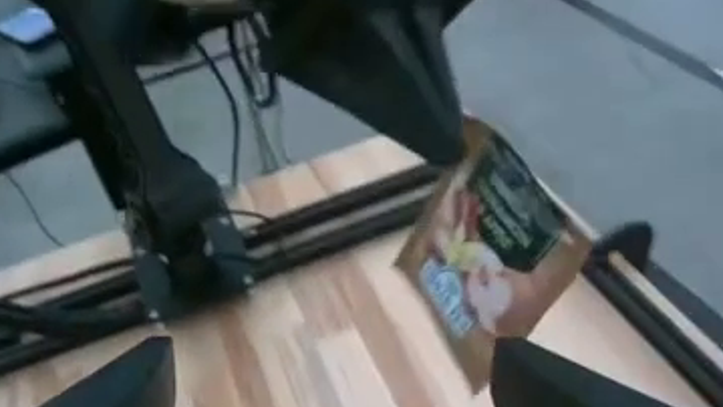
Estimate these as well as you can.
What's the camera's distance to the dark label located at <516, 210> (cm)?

Approx. 22.2 centimetres

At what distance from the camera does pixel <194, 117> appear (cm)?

Approx. 241.1 centimetres

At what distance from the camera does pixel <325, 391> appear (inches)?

Approx. 23.4 inches

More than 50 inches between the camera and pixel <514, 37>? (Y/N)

Y

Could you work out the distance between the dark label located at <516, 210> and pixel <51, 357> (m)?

Approx. 0.602 metres

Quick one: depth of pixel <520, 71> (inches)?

Approx. 98.8 inches

